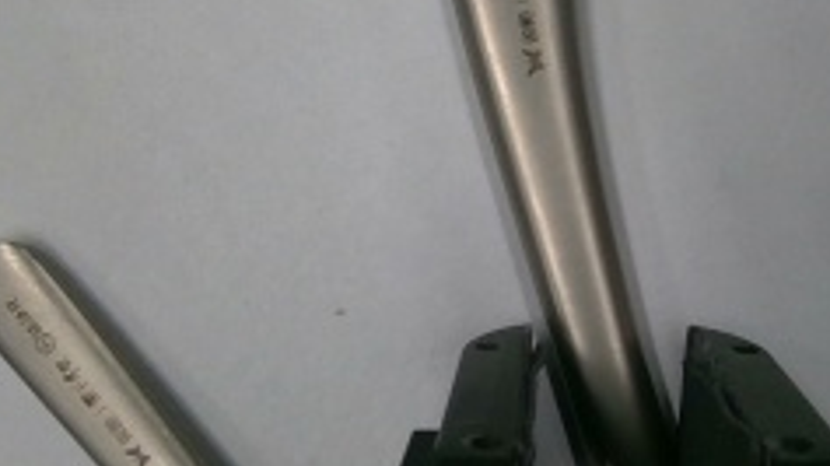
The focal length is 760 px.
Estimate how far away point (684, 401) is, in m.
0.089
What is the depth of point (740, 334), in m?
0.098
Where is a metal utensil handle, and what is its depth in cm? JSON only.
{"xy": [40, 331], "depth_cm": 10.7}
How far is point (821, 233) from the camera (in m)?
0.107
